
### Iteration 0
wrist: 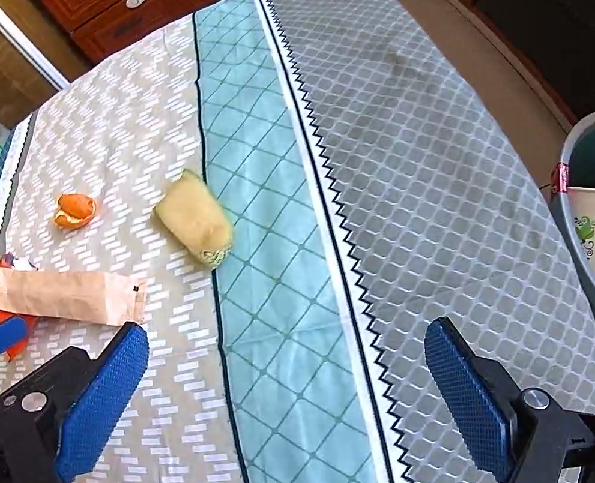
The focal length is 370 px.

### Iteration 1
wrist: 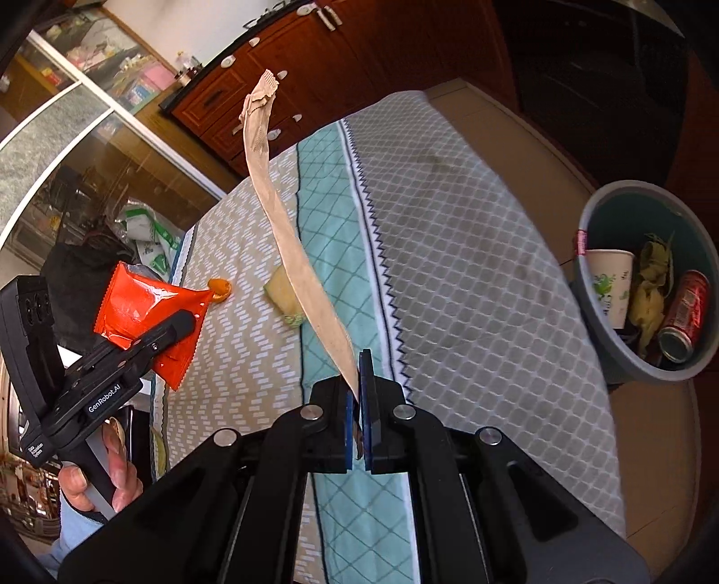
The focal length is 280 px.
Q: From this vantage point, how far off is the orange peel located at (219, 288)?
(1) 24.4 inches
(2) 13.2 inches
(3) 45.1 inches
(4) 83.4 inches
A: (2)
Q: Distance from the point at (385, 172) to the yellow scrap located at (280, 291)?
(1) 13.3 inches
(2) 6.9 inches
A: (2)
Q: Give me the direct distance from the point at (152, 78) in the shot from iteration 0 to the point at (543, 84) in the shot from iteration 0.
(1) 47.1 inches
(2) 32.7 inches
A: (2)
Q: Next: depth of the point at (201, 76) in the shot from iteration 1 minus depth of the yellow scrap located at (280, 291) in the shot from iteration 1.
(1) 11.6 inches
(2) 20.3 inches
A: (2)
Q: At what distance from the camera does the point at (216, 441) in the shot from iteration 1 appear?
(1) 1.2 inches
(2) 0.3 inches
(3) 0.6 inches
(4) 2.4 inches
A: (4)
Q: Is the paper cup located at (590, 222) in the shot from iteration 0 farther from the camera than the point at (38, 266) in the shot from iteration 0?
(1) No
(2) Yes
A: (1)
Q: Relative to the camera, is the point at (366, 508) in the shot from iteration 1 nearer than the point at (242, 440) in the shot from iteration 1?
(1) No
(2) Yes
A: (1)
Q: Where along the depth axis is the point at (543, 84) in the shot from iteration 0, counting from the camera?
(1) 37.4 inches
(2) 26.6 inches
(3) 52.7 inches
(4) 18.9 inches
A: (2)
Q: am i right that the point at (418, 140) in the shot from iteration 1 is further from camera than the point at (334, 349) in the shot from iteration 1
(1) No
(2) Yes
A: (2)
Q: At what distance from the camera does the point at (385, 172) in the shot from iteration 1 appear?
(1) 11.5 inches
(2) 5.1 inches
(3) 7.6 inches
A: (1)
